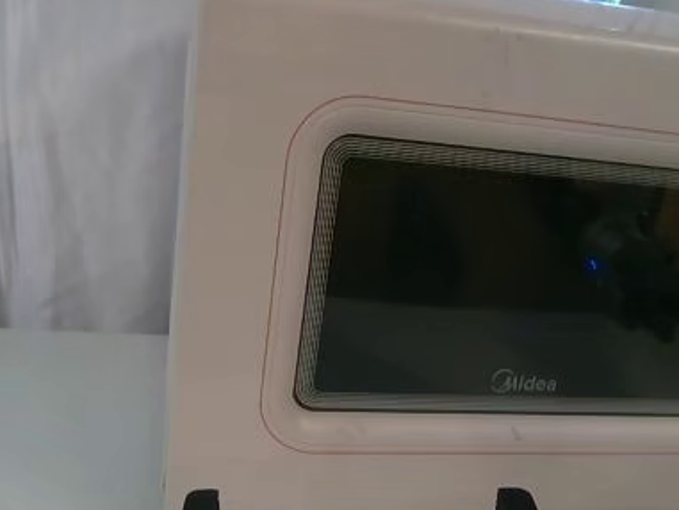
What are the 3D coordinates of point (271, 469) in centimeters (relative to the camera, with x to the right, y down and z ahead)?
(-3.1, 9.8, 31.9)

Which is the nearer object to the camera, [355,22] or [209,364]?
[355,22]

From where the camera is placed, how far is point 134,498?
0.354 m

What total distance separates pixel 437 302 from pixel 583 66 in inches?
4.54

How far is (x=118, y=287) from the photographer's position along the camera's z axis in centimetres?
61.9

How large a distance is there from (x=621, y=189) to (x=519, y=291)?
6.3 centimetres

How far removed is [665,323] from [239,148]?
0.745ft

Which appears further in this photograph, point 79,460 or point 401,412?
point 79,460

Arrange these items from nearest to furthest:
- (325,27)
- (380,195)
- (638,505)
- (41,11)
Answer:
(325,27) < (380,195) < (638,505) < (41,11)

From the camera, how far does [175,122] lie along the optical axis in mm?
588

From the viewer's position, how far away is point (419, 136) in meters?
0.285

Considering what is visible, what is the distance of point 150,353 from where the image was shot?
0.524 meters

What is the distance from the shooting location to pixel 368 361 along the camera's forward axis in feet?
1.043

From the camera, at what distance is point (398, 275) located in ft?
1.012

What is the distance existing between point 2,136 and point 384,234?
1.302 ft

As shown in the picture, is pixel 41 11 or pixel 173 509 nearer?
pixel 173 509

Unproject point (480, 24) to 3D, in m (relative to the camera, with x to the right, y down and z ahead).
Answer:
(0.054, -0.090, 0.277)

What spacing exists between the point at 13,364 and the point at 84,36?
0.851 feet

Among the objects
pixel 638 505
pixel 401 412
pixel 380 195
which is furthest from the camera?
pixel 638 505

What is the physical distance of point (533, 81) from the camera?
28.8cm

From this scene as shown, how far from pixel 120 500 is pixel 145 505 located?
0.013 metres

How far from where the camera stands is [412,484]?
0.338m

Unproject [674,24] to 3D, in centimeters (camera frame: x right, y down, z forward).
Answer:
(31.0, -21.4, 66.4)
